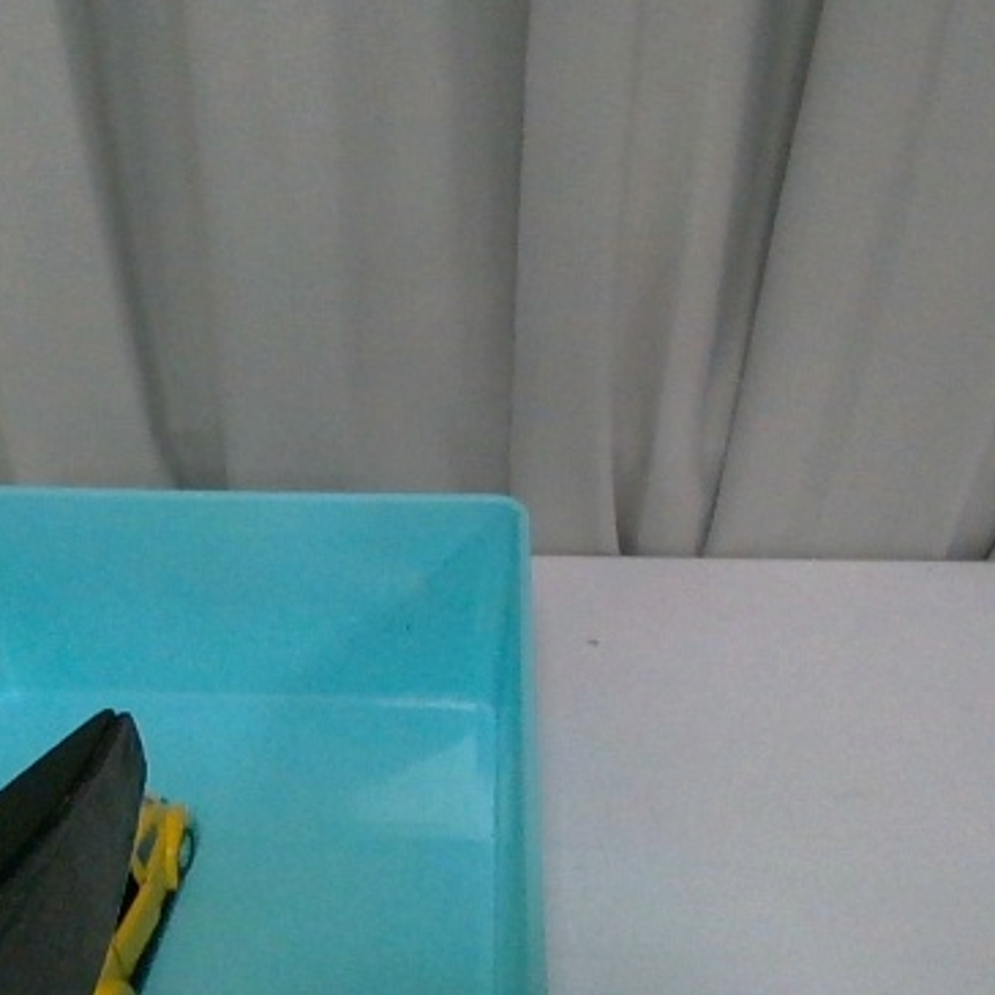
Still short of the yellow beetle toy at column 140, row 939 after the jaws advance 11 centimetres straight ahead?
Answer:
Yes.
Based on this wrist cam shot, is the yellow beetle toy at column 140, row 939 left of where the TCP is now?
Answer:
Yes.
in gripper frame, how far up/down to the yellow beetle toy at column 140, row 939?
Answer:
Down: 23.3 centimetres.
